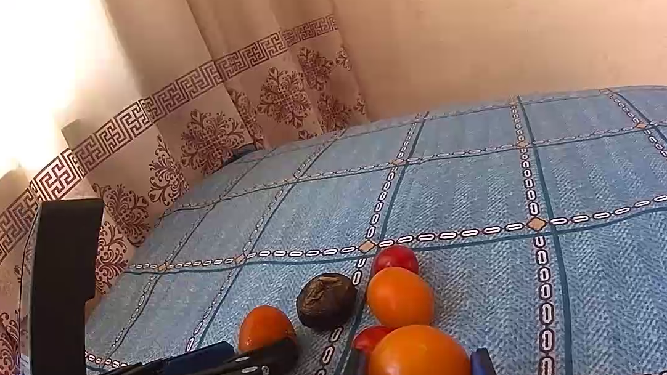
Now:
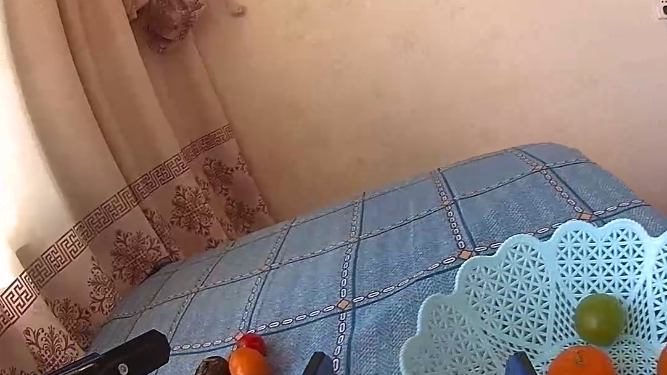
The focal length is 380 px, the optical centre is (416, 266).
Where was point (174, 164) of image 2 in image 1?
[270, 44]
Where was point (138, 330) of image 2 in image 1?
[209, 230]
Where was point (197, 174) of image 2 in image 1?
[295, 59]
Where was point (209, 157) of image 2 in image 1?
[305, 48]
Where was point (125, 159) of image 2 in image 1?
[212, 32]
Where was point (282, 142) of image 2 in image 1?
[392, 40]
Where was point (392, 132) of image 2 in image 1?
[518, 48]
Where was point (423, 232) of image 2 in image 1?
[627, 153]
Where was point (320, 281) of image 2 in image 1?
[493, 188]
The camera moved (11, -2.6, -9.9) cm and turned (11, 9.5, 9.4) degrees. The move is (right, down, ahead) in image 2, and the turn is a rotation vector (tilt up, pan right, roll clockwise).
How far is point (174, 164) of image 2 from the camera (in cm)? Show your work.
Match in image 1: (270, 44)
Lens distortion: too large to triangulate
Estimated depth ≈ 75.1 cm
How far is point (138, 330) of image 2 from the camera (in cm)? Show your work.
Match in image 1: (209, 230)
Lens distortion: too large to triangulate
Estimated depth ≈ 44.3 cm
